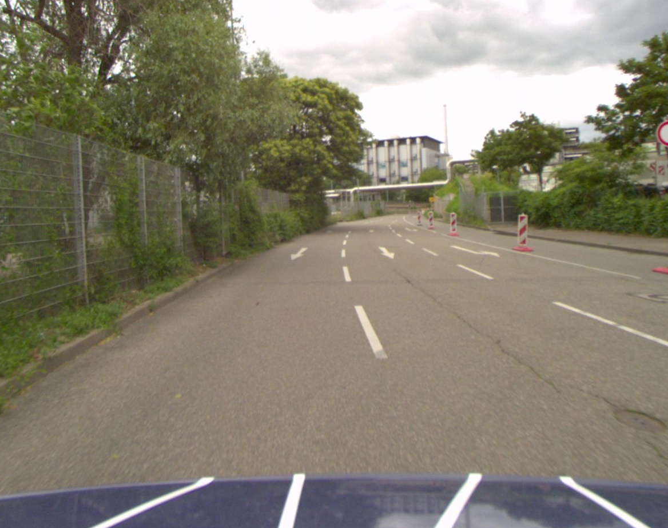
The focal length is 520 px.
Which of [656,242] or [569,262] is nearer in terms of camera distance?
[569,262]

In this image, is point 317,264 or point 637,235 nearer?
point 317,264

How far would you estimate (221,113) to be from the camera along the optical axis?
12.4 metres

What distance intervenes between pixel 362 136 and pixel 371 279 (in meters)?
32.7

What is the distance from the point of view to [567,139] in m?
36.3

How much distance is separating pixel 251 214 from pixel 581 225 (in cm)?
1775

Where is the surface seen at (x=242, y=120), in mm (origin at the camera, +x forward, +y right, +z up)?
(12794, -2383, 3638)

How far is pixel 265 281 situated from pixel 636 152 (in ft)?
74.8

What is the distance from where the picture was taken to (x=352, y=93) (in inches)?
1425

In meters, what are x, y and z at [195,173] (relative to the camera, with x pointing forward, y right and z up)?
(13.27, -3.70, 2.38)

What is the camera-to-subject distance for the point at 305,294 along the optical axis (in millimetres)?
9484

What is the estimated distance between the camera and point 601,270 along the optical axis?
12.8 m

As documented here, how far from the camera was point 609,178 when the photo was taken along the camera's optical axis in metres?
27.2

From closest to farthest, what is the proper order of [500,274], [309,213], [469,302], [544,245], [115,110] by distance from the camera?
[469,302] → [500,274] → [115,110] → [544,245] → [309,213]

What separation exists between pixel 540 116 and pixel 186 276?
31143 millimetres

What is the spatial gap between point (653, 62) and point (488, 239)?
31.4 ft

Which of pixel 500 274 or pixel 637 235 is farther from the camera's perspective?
pixel 637 235

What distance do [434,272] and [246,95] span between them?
7.31m

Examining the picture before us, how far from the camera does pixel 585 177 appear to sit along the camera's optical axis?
28.2 m

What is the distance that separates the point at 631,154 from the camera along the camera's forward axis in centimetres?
2658

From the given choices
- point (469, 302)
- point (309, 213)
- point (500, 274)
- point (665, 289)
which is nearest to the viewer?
point (469, 302)

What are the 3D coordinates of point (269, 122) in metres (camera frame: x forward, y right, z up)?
(13.63, -1.81, 3.82)

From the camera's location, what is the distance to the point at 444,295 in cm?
941
